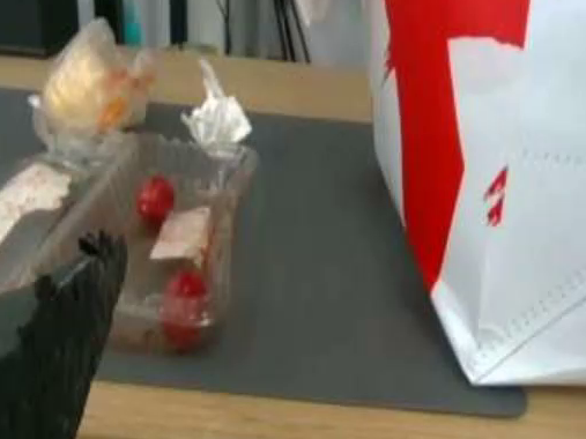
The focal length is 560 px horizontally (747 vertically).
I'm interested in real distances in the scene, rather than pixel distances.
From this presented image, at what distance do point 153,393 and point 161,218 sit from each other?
0.136m

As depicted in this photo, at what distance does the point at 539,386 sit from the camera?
320 mm

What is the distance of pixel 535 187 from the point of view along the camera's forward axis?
0.279 meters

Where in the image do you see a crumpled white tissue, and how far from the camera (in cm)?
[217,119], 52.7 cm

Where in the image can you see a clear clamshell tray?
(47,236)

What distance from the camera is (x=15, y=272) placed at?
0.348 m

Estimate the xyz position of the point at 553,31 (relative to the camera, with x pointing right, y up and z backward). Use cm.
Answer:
(12.2, 6.6, -26.3)

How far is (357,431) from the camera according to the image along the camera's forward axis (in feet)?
0.943

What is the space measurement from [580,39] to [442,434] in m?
0.161

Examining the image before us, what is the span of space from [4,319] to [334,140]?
20.76 inches

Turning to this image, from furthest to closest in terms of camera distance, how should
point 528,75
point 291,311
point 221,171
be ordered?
point 221,171, point 291,311, point 528,75

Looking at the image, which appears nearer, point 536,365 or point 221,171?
point 536,365

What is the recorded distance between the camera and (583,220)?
0.915 ft

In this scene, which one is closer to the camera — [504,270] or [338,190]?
[504,270]

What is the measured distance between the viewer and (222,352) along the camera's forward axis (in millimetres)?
319

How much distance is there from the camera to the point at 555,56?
0.265 metres

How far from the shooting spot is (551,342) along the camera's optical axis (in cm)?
29.8

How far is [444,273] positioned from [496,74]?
0.086 meters

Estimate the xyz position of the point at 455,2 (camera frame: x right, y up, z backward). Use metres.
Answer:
(0.082, 0.081, -0.283)
